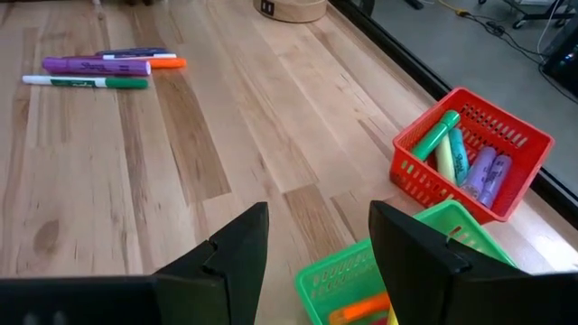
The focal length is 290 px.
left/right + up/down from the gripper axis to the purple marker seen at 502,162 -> You'd move 0.221 m right and 0.058 m down.
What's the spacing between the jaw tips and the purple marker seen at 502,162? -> 0.308 m from the fingertips.
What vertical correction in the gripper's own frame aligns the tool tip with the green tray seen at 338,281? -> It's 0.107 m down.
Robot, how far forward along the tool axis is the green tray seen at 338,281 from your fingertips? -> It's 0.081 m.
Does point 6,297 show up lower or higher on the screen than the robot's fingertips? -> In the frame, point 6,297 appears lower than the robot's fingertips.
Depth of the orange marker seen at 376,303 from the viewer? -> It's 0.217 m away.
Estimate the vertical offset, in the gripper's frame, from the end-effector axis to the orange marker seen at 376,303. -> It's 0.119 m down in the gripper's frame.
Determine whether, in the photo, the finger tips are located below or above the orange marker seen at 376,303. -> In the photo, the finger tips are above the orange marker seen at 376,303.
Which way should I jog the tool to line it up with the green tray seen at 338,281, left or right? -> Should be right.
